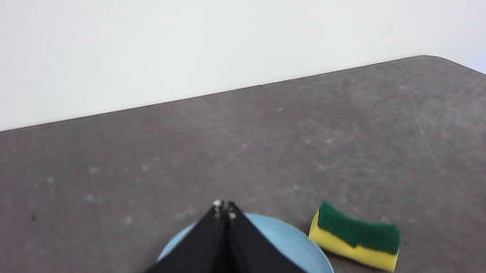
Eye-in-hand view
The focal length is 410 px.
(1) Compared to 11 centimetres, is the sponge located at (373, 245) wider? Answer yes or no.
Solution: no
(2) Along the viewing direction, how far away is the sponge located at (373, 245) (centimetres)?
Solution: 48.2 centimetres
